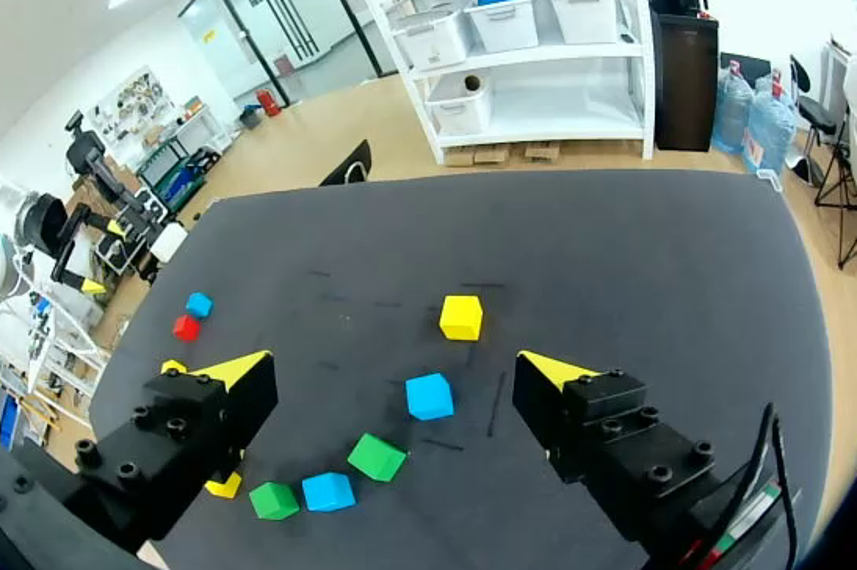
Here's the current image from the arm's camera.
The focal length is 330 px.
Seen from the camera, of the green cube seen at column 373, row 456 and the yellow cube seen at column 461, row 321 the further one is the yellow cube.
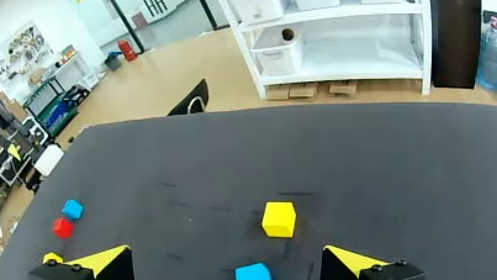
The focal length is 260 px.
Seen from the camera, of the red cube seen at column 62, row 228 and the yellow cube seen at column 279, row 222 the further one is the red cube.
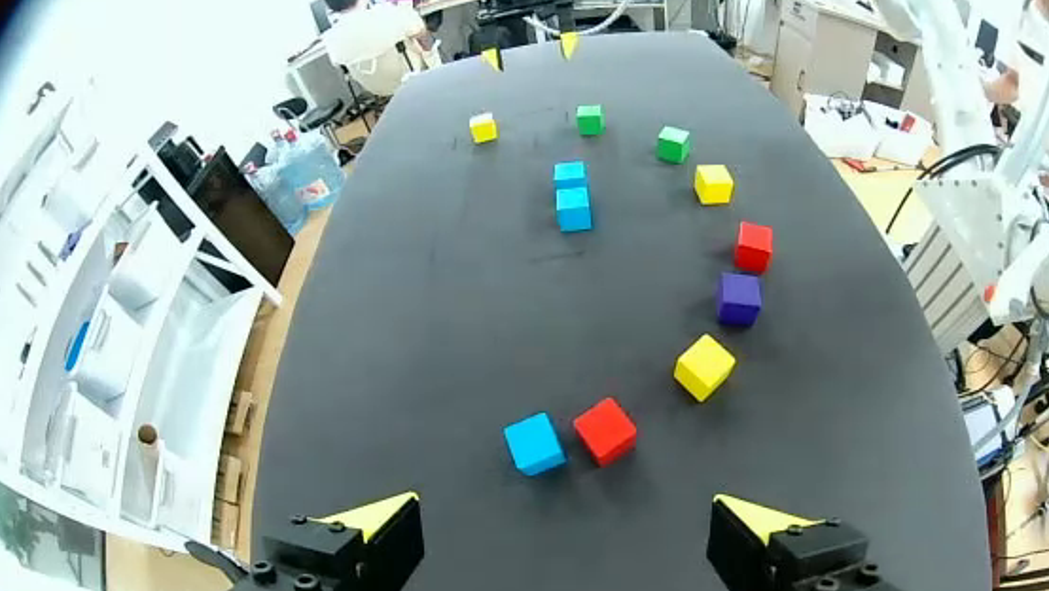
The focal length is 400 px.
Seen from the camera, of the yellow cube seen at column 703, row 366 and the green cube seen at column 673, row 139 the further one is the green cube.
